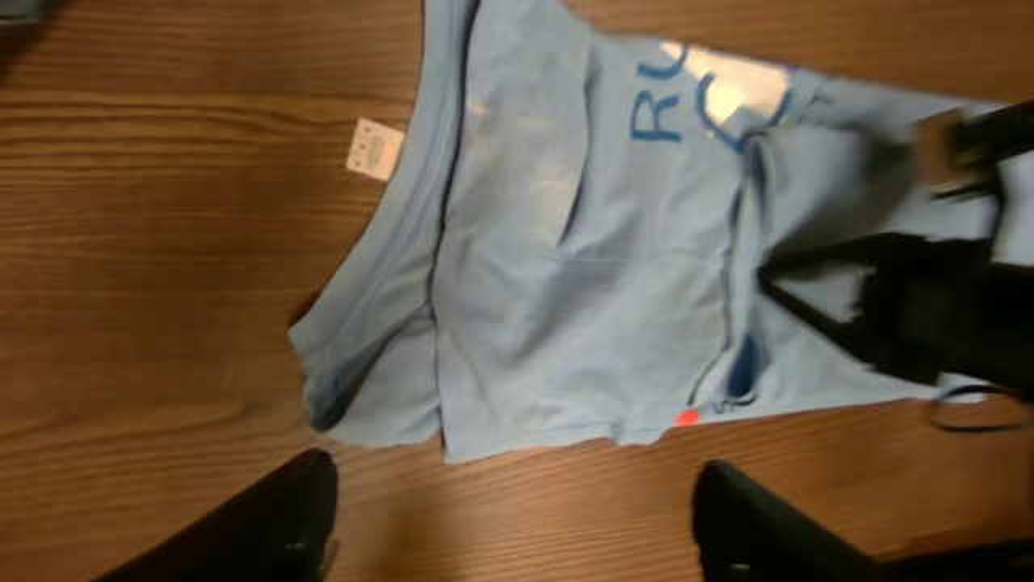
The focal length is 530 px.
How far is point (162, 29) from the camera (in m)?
0.235
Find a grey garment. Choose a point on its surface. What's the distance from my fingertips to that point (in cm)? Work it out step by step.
Where the fingertips would meet: pixel (513, 478), depth ~ 9.5 cm
Grey garment: pixel (540, 314), depth ~ 28.6 cm
Ahead = object depth - fingertip depth = 28.6 - 9.5 = 19.1 cm
Right of the fingertips ~ 1.3 cm
Down from the fingertips ~ -2.2 cm
Total distance = sqrt(ahead**2 + right**2 + down**2) = sqrt(19.1**2 + 1.3**2 + (-2.2)**2) = 19.3 cm
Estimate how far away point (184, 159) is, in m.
0.252
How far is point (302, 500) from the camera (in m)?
0.081
